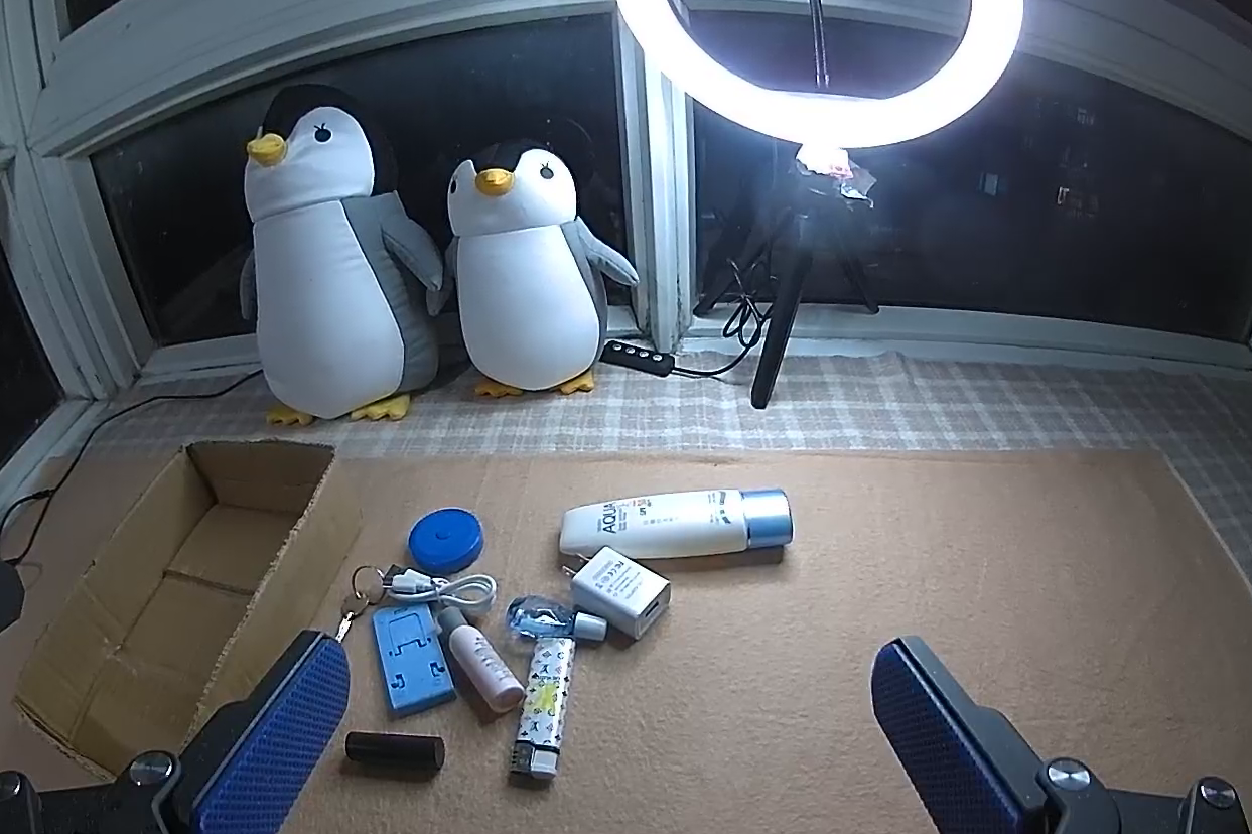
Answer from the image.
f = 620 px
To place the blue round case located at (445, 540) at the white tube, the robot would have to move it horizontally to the right in the image.
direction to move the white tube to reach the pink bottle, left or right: left
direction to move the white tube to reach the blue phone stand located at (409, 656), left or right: left
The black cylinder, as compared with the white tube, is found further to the left in the image.
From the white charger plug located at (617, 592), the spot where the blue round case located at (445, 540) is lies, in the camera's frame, 0.111 m to the left, 0.021 m up and 0.054 m forward.
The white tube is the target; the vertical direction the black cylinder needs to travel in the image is up.
